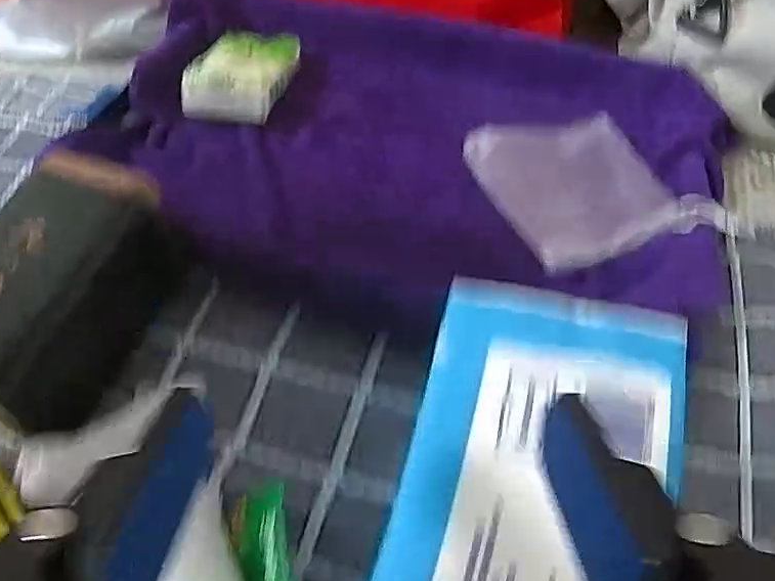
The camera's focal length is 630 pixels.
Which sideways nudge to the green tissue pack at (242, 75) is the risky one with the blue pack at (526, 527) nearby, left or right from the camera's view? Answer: right
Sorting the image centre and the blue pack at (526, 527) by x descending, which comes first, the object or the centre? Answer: the object
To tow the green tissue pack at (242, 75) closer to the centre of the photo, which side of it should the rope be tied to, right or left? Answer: right
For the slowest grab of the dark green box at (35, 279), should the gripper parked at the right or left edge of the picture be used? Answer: right
